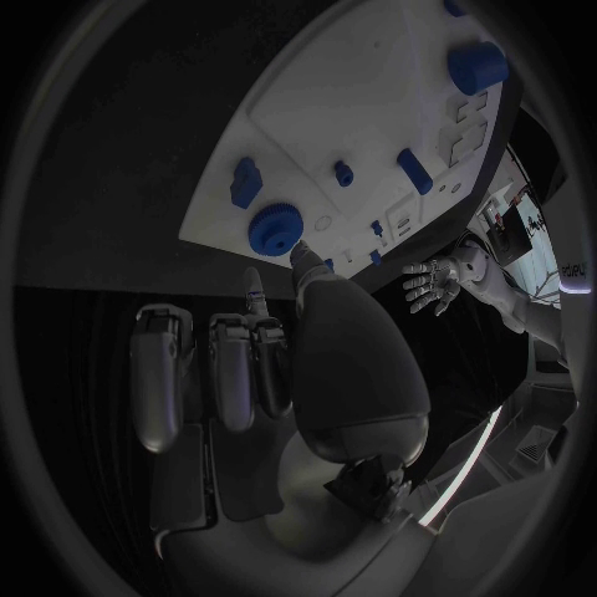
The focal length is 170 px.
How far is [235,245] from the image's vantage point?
18.2 centimetres

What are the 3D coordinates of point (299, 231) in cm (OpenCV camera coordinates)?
(0.5, -5.8, 17.8)

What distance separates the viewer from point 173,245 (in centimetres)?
14.7

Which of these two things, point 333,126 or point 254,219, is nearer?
point 333,126

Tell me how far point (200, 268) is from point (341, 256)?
0.23 m

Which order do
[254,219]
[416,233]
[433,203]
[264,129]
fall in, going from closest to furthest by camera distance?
1. [264,129]
2. [254,219]
3. [433,203]
4. [416,233]

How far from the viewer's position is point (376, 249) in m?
0.33

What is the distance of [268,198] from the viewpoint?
14.4 centimetres

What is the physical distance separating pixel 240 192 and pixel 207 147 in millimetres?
41

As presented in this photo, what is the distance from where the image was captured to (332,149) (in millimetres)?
106

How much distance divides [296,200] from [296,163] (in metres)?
0.05

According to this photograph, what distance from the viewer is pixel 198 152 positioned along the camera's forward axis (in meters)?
0.09

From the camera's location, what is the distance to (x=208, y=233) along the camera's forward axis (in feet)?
0.50

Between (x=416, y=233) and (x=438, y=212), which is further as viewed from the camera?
(x=416, y=233)

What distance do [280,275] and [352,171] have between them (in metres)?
0.18

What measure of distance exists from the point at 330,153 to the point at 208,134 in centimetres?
9.0

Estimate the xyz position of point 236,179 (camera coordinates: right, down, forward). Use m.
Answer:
(-0.041, -0.068, 0.104)

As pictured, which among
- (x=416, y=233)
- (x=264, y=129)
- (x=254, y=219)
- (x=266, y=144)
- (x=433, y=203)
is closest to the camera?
(x=264, y=129)

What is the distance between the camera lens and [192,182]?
0.353 feet

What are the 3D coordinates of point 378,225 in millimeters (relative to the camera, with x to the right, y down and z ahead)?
(132, -90, 231)

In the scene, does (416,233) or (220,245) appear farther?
(416,233)

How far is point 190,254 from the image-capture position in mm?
168
